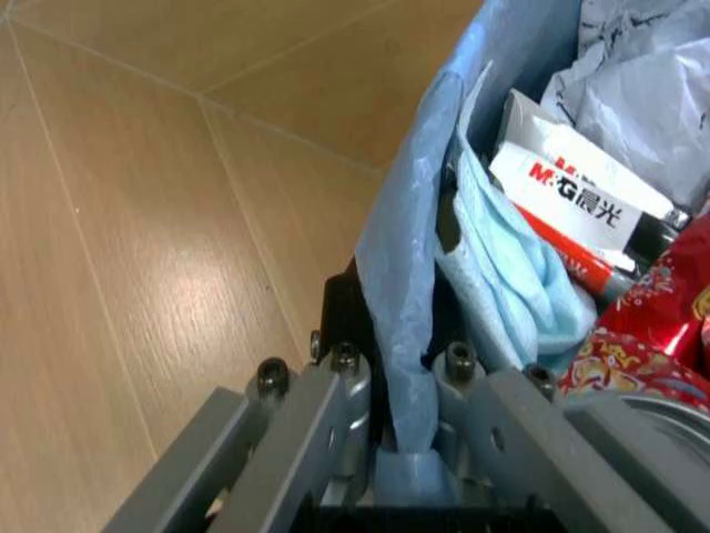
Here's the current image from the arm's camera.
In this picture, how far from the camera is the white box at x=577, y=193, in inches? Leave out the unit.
5
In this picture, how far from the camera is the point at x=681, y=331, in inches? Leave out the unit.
4
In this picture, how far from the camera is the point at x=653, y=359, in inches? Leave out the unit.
4
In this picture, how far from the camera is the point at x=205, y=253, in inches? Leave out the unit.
14
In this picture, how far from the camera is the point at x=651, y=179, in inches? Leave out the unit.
5
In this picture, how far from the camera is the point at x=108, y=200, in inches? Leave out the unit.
14
